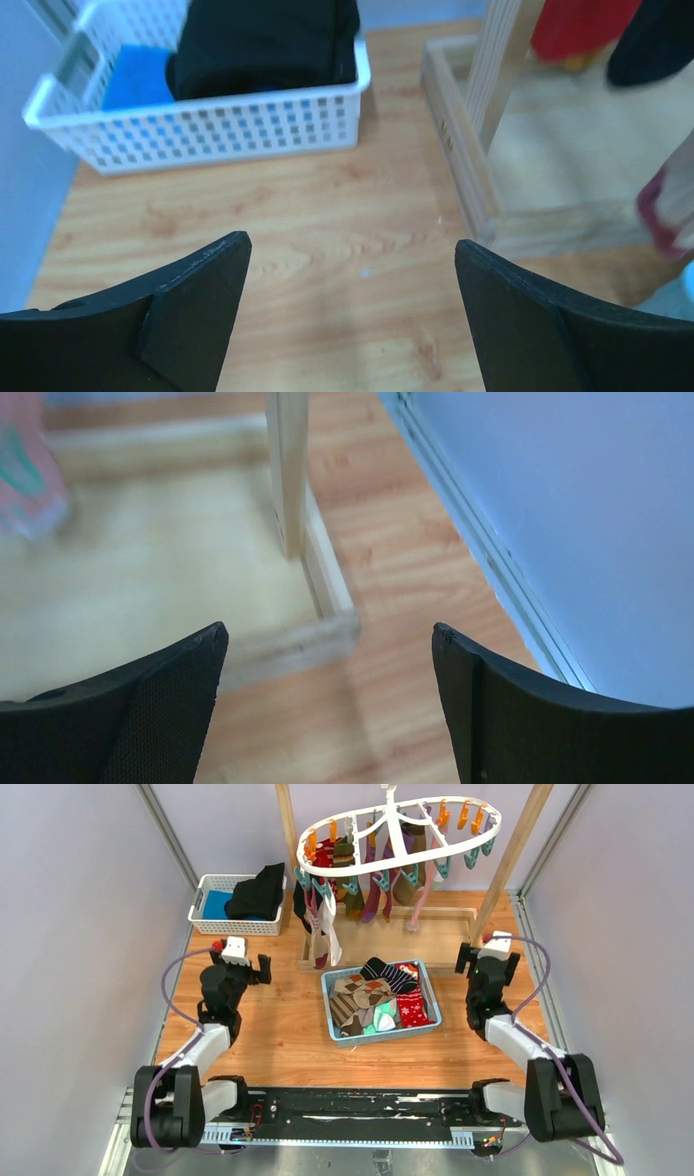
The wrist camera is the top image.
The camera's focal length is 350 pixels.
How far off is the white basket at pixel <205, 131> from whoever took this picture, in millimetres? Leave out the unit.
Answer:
320
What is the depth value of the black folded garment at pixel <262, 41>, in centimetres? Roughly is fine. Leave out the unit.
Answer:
30
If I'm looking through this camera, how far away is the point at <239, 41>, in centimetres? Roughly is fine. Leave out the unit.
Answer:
30
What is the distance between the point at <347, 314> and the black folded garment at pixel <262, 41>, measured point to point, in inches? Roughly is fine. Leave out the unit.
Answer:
9
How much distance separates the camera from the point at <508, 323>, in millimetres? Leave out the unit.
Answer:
97
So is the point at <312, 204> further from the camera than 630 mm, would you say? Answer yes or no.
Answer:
no
